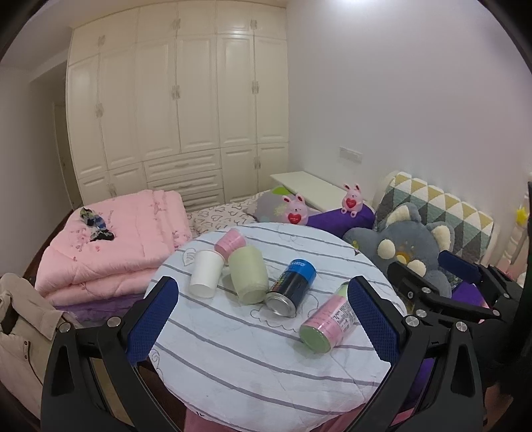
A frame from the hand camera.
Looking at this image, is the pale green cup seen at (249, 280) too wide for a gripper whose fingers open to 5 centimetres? Yes
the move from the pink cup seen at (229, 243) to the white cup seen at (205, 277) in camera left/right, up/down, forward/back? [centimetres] 3.5 to the left; 5.8 down; 10.5 back
